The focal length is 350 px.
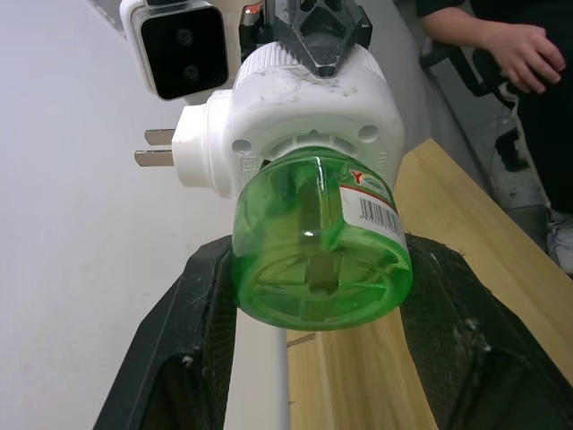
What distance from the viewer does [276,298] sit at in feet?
0.272

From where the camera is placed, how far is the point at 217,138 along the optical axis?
107mm

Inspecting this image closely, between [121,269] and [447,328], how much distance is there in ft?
1.080

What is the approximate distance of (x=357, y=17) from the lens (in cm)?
10.7

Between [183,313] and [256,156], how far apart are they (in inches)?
2.03

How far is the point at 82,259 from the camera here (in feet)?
1.017

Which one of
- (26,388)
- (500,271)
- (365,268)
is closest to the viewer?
(365,268)

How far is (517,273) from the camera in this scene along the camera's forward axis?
299 millimetres

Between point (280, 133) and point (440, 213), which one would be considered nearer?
point (280, 133)

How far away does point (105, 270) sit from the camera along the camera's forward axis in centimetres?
32.2

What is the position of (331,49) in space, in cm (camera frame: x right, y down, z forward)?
(1.3, -4.5, 9.8)

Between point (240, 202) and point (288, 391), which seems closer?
point (240, 202)

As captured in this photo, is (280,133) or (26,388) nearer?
(280,133)

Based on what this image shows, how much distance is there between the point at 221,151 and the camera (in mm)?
105

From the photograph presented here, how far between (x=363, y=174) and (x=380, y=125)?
1.7cm

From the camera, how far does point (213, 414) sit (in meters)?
0.065

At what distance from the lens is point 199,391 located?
0.199 feet

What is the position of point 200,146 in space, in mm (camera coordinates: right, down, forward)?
(-26, -21, 110)

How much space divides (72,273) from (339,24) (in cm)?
29.1

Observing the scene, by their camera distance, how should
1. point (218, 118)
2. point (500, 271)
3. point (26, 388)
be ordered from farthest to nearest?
point (500, 271)
point (26, 388)
point (218, 118)

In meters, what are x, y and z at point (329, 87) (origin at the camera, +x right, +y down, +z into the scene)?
(0.012, -0.033, 0.093)

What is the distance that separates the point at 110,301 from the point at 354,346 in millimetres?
244

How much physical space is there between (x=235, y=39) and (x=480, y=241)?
0.975 feet
